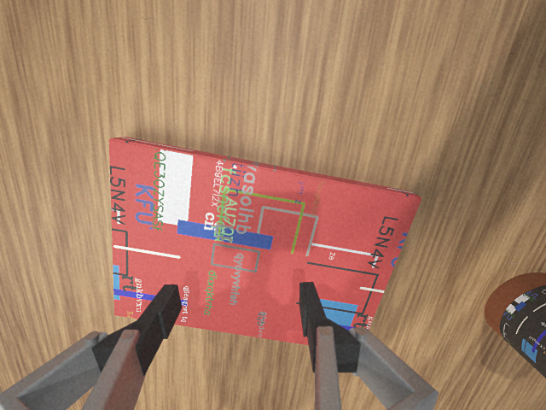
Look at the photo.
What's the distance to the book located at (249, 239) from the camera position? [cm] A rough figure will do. 17cm.
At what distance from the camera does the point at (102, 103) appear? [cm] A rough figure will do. 16cm.
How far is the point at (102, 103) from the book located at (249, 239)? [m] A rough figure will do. 0.13m.
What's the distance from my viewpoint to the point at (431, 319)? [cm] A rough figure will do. 21cm.
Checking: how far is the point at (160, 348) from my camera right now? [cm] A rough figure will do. 22cm.
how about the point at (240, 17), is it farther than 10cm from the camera Yes.
